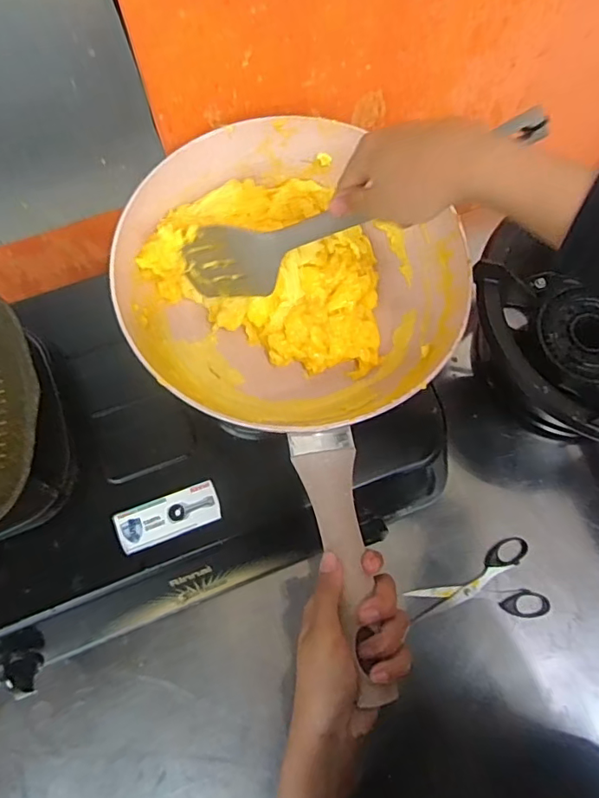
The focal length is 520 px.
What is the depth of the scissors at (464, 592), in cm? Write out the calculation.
Opposite edges: (412, 616), (528, 551)
Real size across the line of sight ≈ 14.7 cm
Apparent size = √((528 − 412)² + (616 − 551)²) = 133 px
Depth = focal length × real size / apparent size = 520 × 14.7 / 133 = 57.5 cm
